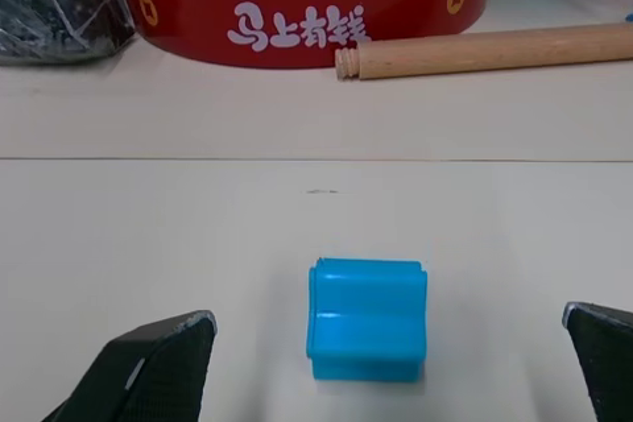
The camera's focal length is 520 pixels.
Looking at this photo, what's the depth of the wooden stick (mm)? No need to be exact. approx. 238 mm
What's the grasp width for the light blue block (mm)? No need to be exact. approx. 29 mm
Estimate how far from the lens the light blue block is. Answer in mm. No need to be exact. approx. 125 mm
